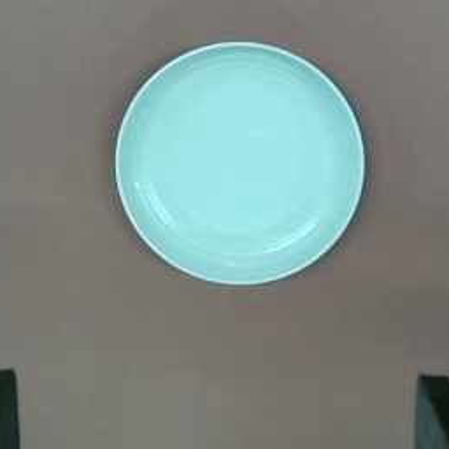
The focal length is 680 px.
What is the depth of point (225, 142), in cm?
55.8
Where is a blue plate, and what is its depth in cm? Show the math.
Location: (241, 149)
Edge pixels: (116, 163), (363, 163)
Apparent span = 363 − 116 = 247 px
Real span ≈ 19.8 cm
Distance = focal length × real span ÷ apparent span = 680 × 19.8 ÷ 247 = 54.5 cm
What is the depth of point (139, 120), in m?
0.544
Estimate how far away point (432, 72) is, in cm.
55.1
